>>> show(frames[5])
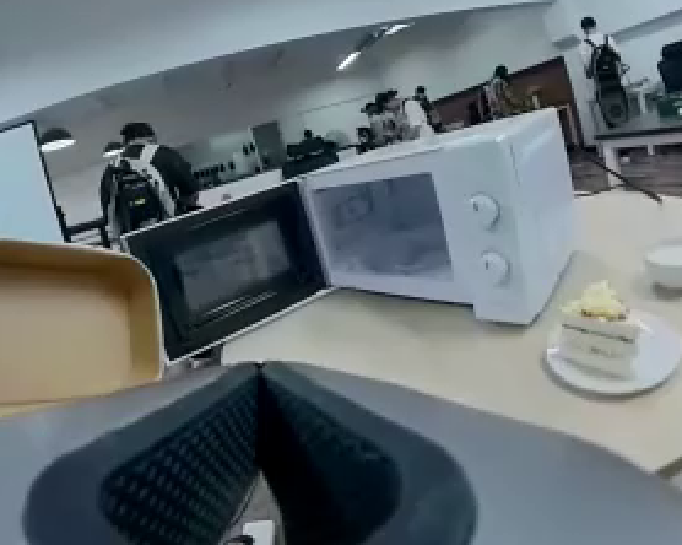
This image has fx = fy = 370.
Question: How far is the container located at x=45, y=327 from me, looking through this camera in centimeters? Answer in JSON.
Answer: {"value_cm": 21.0}

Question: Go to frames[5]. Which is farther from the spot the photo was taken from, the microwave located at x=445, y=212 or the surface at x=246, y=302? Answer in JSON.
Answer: {"value": "surface at x=246, y=302"}

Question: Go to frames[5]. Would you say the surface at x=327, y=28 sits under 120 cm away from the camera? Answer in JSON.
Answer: {"value": false}

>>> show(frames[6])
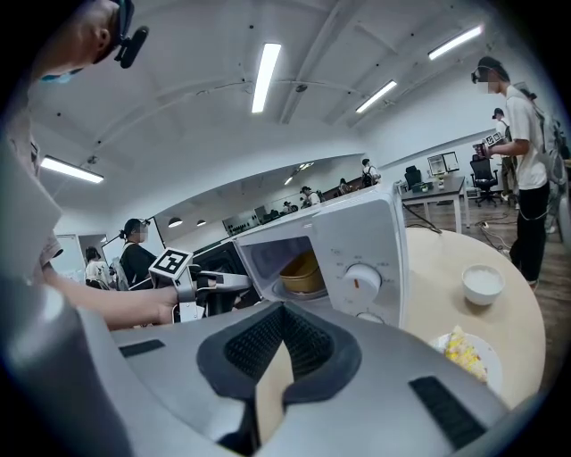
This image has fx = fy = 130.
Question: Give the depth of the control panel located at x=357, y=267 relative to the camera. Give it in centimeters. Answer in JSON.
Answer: {"value_cm": 12.7}

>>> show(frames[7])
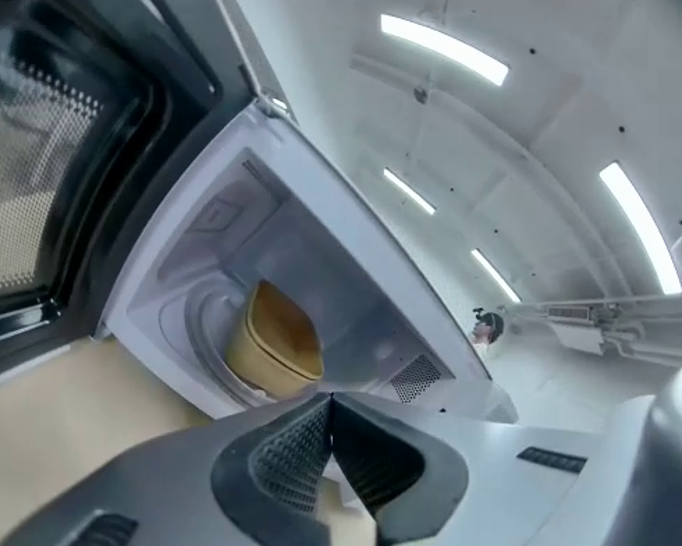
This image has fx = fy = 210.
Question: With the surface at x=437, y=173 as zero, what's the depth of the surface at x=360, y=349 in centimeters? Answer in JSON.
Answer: {"value_cm": -306.0}

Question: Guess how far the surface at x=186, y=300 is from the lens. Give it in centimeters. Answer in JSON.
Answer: {"value_cm": 21.3}

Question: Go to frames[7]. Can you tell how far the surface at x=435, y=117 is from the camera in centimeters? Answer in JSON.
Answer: {"value_cm": 251.2}

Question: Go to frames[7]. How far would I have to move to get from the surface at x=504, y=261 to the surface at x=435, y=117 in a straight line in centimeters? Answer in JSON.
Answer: {"value_cm": 294.2}

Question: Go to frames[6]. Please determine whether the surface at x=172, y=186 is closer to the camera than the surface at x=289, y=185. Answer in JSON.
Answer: {"value": true}

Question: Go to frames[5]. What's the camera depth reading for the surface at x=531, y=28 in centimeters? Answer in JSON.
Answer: {"value_cm": 417.4}

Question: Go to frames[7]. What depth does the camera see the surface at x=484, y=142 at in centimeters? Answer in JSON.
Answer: {"value_cm": 212.0}

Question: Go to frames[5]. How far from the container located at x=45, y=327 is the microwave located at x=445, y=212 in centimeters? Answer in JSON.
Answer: {"value_cm": 46.8}

